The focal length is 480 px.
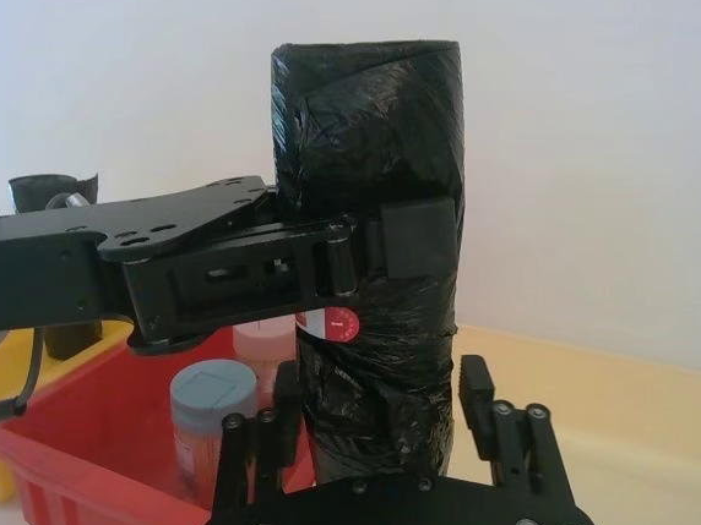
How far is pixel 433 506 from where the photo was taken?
104mm

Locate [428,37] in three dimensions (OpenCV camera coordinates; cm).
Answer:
(6.4, -18.4, 39.2)

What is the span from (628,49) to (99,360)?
42.8 centimetres

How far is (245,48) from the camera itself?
45.6cm

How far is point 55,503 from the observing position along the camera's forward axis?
0.828ft

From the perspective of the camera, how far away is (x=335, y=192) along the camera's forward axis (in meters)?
0.112

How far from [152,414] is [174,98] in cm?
32.1

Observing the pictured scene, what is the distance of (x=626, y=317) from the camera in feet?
1.331

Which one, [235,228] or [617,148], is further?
[617,148]

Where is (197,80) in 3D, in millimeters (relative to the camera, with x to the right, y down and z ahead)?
(-153, -184, 488)

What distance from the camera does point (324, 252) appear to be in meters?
0.108

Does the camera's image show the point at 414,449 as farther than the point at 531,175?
No

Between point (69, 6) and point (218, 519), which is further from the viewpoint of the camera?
point (69, 6)

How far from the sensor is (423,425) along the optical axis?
5.47 inches

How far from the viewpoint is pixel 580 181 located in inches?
15.14

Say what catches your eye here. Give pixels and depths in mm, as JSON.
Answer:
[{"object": "small red-and-white label", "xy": [341, 323], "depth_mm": 123}]

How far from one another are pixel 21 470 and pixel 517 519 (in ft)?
0.819

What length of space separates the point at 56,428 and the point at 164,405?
91 millimetres
